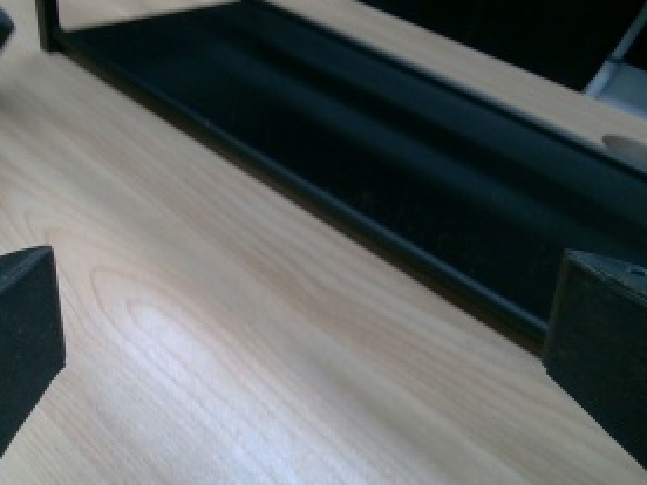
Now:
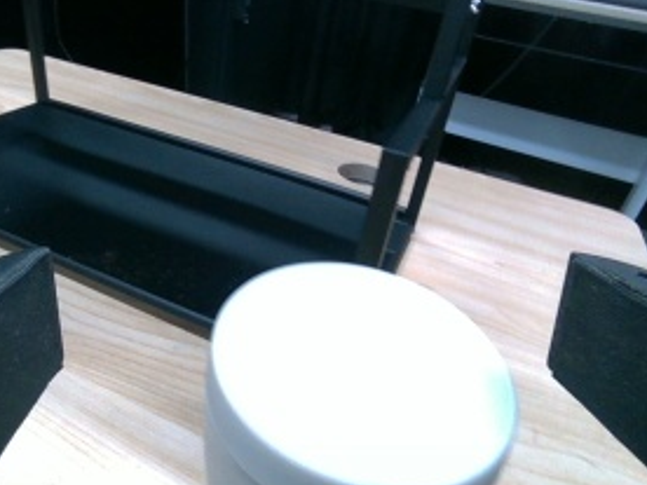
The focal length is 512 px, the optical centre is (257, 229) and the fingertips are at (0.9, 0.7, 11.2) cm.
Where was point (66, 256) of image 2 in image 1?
[319, 187]
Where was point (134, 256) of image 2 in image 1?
[397, 204]
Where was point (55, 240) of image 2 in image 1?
[297, 162]
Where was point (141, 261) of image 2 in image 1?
[407, 213]
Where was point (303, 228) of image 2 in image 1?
[592, 206]
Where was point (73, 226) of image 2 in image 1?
[313, 149]
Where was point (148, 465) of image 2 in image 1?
out of view
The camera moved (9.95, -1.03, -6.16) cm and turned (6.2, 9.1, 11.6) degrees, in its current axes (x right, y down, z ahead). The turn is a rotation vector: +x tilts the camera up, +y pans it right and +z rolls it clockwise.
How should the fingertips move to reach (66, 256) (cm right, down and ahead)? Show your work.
Same point in image 1: (319, 187)
Lens distortion: small
Corrected for the turn = (319, 187) rotated by (-6.2, -9.1, -11.6) degrees = (234, 239)
Shift in x = 234 - 66 = 168 px
Pixels from centre = 234 - 257 = -23 px
Depth = (focal length * move right - pixels from centre * move ahead) / shift = (512 * 9.95 - (-23) * (-6.16)) / 168 = (5094.4 - 141.68) / 168 = 4952.72 / 168 = 29.5 cm
Right of the camera = (x - centre x) * depth / focal length = (66 - 257) * 29.5 / 512 = -11.0 cm
Down from the camera = (y - centre y) * depth / focal length = (256 - 229) * 29.5 / 512 = 1.6 cm
Offset = (right, down, depth) - fingertips = (-11.0, 1.6, 29.5) - (0.9, 0.7, 11.2) = (-11.9, 0.9, 18.3) cm
Between the fingers? no
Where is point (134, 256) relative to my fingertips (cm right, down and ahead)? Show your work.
Same point in image 1: (397, 204)
Lens distortion: small
Corrected for the turn = (397, 204) rotated by (-6.2, -9.1, -11.6) degrees = (311, 240)
Shift in x = 311 - 134 = 177 px
Pixels from centre = 311 - 257 = 54 px
Depth = (focal length * move right - pixels from centre * move ahead) / shift = (512 * 9.95 - 54 * (-6.16)) / 177 = (5094.4 - (-332.64)) / 177 = 5427.04 / 177 = 30.7 cm
Right of the camera = (x - centre x) * depth / focal length = (134 - 257) * 30.7 / 512 = -7.4 cm
Down from the camera = (y - centre y) * depth / focal length = (256 - 229) * 30.7 / 512 = 1.6 cm
Offset = (right, down, depth) - fingertips = (-7.4, 1.6, 30.7) - (0.9, 0.7, 11.2) = (-8.3, 0.9, 19.5) cm
Between the fingers? no
